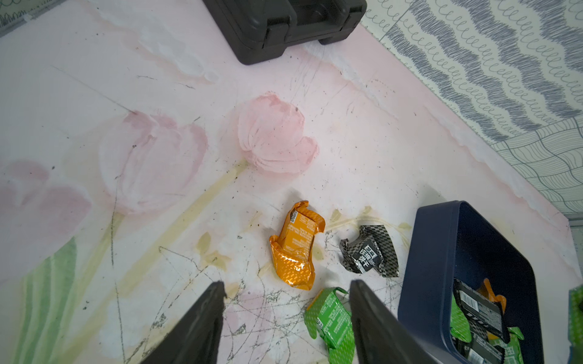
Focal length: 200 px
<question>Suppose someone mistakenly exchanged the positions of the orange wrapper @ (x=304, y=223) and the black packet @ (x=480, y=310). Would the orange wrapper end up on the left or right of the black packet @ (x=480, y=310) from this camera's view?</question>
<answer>right</answer>
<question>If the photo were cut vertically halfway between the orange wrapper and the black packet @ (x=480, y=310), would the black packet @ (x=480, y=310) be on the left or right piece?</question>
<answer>right</answer>
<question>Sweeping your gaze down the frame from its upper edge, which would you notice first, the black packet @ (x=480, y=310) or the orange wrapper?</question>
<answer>the orange wrapper</answer>
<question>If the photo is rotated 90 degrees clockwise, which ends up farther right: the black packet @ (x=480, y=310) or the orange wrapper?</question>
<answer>the orange wrapper</answer>
